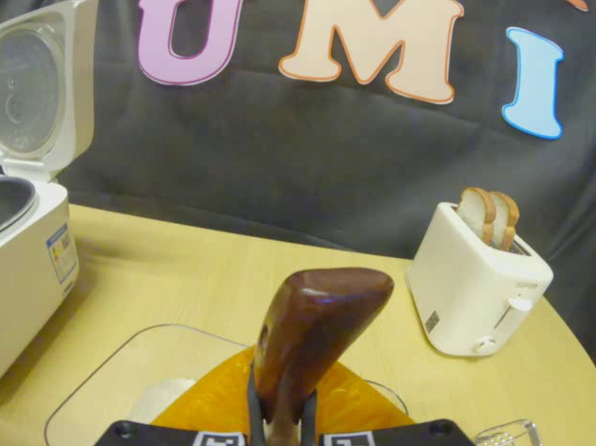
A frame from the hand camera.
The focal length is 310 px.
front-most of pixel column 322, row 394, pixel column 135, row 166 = Pixel column 322, row 394.
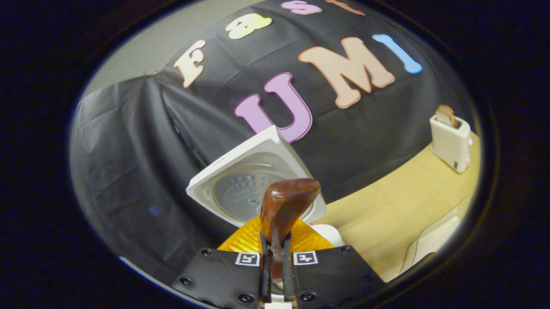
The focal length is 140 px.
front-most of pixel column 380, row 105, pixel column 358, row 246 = Pixel column 358, row 246.
